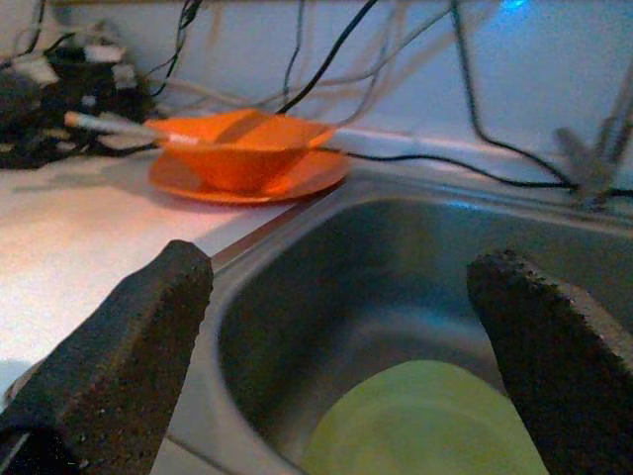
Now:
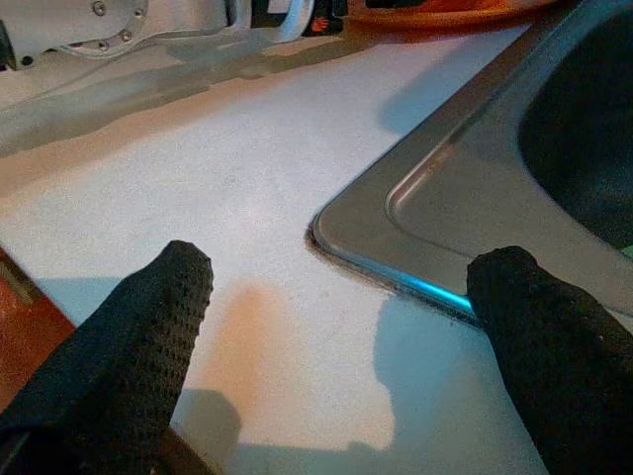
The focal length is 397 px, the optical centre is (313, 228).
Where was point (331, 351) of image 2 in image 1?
out of view
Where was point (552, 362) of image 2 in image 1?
on the gripper
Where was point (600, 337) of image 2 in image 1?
on the gripper
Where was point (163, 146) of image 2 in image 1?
out of view
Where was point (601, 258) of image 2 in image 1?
[189, 422]
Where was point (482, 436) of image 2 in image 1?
out of view
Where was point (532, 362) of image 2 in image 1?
on the gripper
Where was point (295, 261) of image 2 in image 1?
out of view
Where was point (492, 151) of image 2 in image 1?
hidden
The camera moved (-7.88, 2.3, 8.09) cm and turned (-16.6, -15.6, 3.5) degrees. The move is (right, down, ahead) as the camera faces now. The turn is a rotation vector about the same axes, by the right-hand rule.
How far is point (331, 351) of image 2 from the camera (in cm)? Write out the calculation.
Same point in image 1: out of view, so can't triangulate
Depth by eye ≈ 10.4 cm
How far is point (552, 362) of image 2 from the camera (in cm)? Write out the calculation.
Same point in image 1: it moves with the camera, so can't triangulate
Depth by eye ≈ 7.0 cm
